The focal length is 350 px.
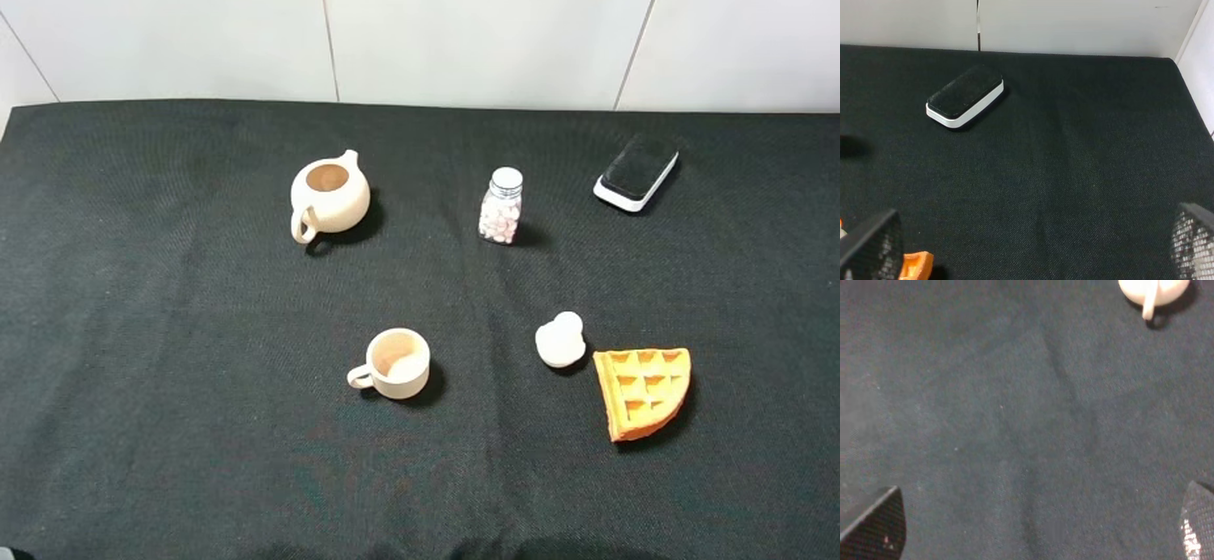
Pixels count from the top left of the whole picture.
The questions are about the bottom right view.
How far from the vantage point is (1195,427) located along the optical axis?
1.240 feet

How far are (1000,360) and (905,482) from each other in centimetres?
18.7

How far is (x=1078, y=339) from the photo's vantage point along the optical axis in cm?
45.8

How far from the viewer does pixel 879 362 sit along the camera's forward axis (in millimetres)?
483

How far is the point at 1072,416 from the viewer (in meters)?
0.40

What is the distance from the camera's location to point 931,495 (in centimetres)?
37.8

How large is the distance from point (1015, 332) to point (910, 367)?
0.479 ft

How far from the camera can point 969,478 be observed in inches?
15.04

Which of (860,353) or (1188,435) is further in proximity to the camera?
(860,353)

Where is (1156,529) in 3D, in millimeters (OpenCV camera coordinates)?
(120, 103, 332)

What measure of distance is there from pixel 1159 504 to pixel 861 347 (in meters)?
0.43

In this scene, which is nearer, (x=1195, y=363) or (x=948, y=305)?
(x=1195, y=363)

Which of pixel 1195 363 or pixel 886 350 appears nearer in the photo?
pixel 1195 363

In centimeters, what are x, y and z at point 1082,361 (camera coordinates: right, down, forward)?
(6.9, -7.1, 44.0)

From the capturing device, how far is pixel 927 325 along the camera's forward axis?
1.662 ft

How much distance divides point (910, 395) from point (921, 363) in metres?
0.05

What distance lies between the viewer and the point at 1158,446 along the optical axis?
373 millimetres
